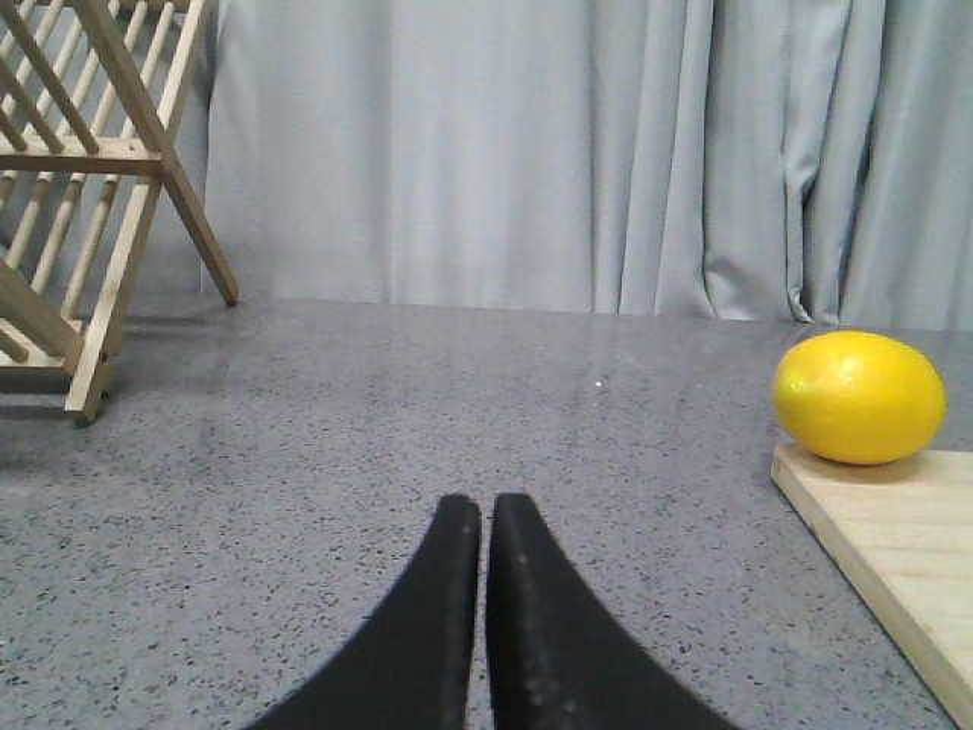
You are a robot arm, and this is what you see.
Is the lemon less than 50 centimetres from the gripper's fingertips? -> yes
